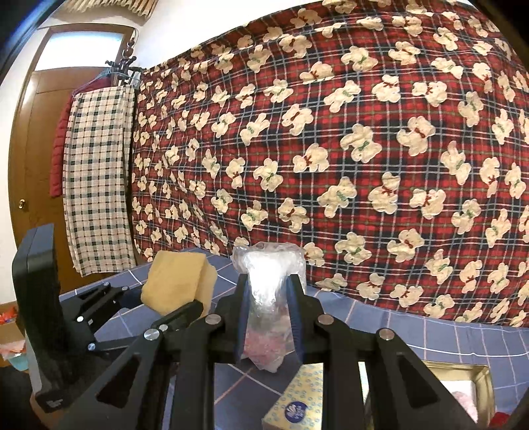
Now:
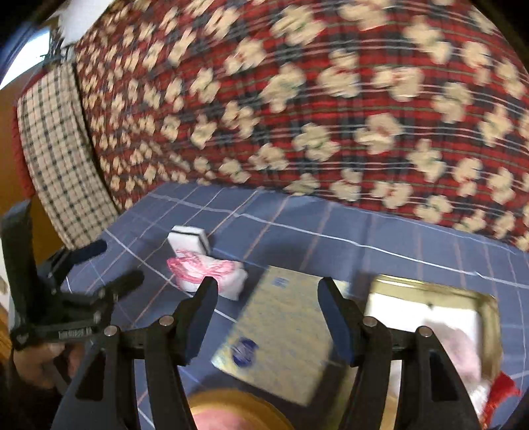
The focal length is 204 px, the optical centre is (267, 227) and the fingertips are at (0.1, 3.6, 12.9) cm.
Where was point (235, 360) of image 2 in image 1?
[287, 416]
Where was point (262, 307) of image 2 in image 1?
[310, 378]
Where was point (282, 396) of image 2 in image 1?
out of view
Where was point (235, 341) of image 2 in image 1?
[287, 403]
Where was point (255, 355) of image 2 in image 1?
[305, 413]
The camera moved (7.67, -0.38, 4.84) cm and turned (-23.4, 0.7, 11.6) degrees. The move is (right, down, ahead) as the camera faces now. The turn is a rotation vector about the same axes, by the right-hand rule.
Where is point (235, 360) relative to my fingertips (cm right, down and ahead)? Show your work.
In image 1: (287, 416)
Lens distortion: too large to triangulate
Depth ≈ 14.9 cm
Right of the camera ≈ -2.7 cm
Down from the camera ≈ 11.5 cm
Offset = (right, down, depth) - fingertips = (-2.7, 11.5, 14.9) - (0.1, 3.6, 12.9) = (-2.8, 7.9, 2.0) cm
Between the fingers? no
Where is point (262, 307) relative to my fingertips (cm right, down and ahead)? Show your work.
In image 1: (310, 378)
Lens distortion: too large to triangulate
Depth ≈ 18.8 cm
Right of the camera ≈ -0.5 cm
Down from the camera ≈ 7.8 cm
Offset = (right, down, depth) - fingertips = (-0.5, 7.8, 18.8) - (0.1, 3.6, 12.9) = (-0.6, 4.2, 5.9) cm
Between the fingers? no
